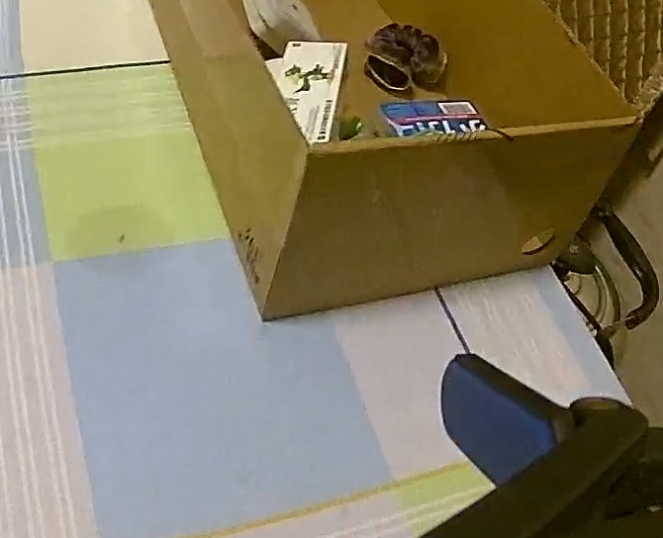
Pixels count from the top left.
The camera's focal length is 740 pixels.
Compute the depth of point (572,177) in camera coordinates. 16.2 in
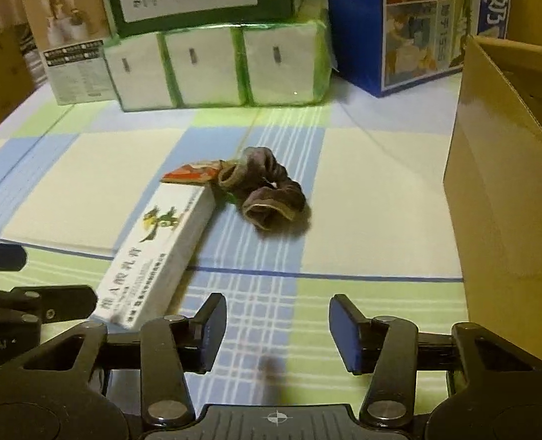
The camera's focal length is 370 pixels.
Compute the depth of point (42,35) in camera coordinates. 15.5 in
